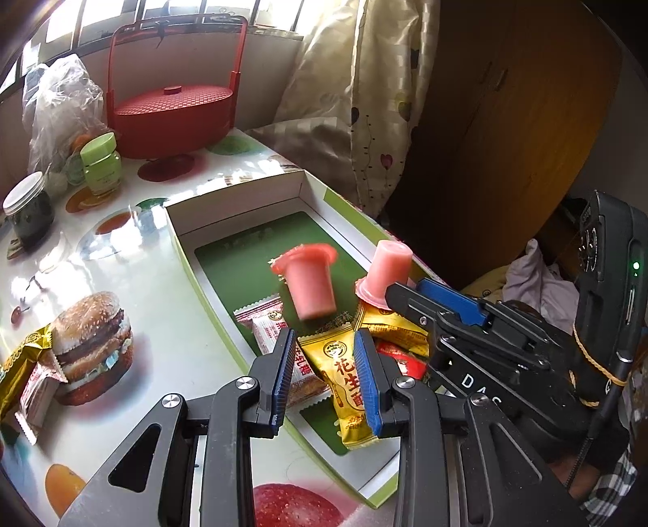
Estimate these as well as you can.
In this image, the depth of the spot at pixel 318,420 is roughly 5 inches.
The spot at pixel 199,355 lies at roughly 6 inches from the camera.
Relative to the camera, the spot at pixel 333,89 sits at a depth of 21 inches.
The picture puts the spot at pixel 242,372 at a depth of 6 inches.
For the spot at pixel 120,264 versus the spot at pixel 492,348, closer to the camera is the spot at pixel 492,348.
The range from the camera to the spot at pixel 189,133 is 11 inches.
